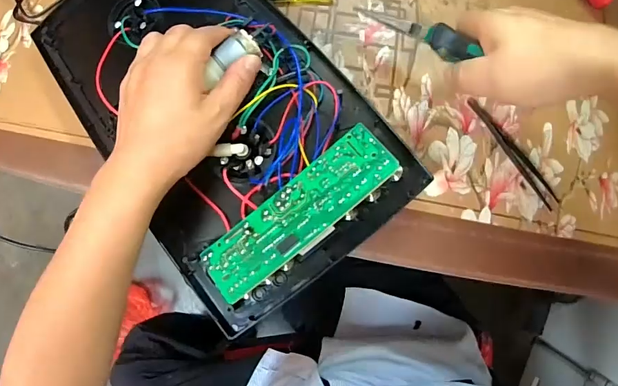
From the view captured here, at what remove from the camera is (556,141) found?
33.8cm

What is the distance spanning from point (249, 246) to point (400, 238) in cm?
12.7

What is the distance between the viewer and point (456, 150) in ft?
1.13

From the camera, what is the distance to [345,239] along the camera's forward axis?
32.2cm

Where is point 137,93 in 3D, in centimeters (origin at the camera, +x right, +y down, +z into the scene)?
(-11.6, -6.8, 26.8)

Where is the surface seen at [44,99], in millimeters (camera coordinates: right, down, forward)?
(-275, -98, 376)

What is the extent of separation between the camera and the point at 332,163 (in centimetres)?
30.2

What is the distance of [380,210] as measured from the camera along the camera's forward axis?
12.64 inches

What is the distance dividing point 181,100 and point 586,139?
13.99 inches

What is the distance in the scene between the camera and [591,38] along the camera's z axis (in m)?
0.19

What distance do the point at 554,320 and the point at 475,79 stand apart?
83.6cm

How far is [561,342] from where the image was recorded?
78.4cm

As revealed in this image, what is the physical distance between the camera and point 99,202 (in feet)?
0.82

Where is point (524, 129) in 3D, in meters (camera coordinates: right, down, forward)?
(0.193, -0.052, 0.340)

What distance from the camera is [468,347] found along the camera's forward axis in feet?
1.50
